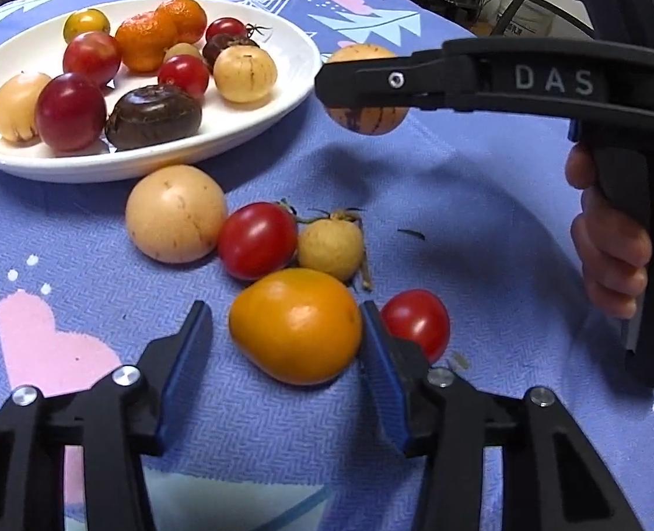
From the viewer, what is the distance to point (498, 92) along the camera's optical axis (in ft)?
0.23

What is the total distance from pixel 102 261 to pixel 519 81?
157 mm

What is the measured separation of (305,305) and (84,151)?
5.44 inches

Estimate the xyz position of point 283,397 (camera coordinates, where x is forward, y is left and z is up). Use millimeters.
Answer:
(117, 14, -46)

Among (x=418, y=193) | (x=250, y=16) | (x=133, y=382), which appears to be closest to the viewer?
(x=133, y=382)

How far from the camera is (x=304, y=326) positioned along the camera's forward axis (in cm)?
10.1

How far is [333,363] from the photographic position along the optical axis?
0.11 meters

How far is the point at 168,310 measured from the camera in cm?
12.5

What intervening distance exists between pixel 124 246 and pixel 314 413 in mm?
101

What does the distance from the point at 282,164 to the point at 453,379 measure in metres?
0.14

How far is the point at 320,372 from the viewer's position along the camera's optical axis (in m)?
0.10

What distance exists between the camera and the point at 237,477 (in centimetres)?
9.6

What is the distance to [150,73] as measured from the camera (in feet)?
0.66

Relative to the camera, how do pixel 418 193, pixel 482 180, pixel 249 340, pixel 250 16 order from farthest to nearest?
pixel 250 16
pixel 482 180
pixel 418 193
pixel 249 340

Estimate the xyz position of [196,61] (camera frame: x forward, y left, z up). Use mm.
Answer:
(170, 72, 115)

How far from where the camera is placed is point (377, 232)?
170 mm

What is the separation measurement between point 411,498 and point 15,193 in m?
0.22

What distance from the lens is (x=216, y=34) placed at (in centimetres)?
20.2

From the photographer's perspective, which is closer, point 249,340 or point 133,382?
point 133,382

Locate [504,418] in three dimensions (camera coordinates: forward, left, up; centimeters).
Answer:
(7.2, -4.2, -3.7)

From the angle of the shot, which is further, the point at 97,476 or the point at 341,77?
the point at 341,77

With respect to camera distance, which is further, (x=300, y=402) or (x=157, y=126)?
(x=157, y=126)

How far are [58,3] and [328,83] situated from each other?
1.498 ft
